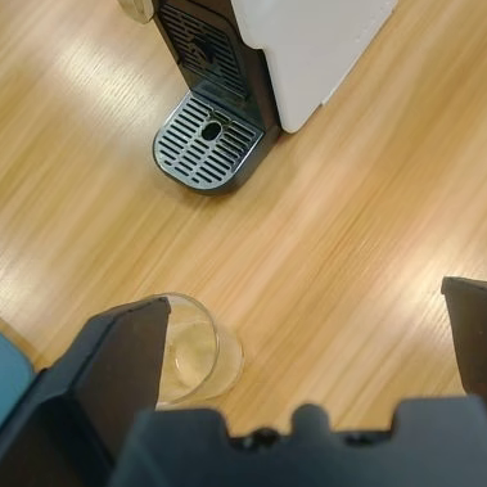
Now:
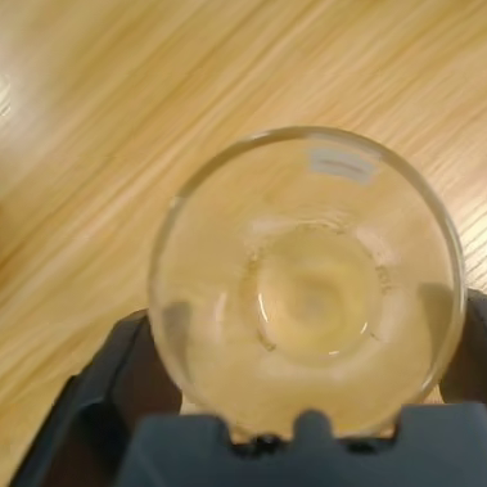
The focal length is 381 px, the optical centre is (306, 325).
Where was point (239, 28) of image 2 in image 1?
[149, 247]
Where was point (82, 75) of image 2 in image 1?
[78, 283]
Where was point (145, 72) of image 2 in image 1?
[108, 275]
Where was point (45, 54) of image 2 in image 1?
[59, 278]
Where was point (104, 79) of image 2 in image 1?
[89, 282]
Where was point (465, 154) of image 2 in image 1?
[263, 275]
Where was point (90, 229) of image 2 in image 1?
hidden
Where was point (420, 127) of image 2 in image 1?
[239, 269]
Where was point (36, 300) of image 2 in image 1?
hidden
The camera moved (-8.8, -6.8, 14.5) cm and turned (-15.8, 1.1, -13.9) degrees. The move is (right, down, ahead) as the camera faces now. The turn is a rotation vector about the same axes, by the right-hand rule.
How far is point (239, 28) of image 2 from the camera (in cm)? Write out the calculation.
In image 1: (149, 247)
Lens distortion: small
Without the rotation = (149, 247) rotated by (15.8, -1.1, 13.9) degrees = (161, 84)
Parallax in x = 161 - 239 = -78 px
Pixels from centre = 161 - 306 = -145 px
Depth = (focal length * move right - pixels from centre * move ahead) / parallax = (381 * (-8.8) - (-145) * 14.5) / (-78) = (-3352.8 - (-2102.5)) / (-78) = -1250.3 / (-78) = 16.0 cm
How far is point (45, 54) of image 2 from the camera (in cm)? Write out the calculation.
In image 1: (59, 278)
Lens distortion: too large to triangulate
Depth by eye: about 16.5 cm
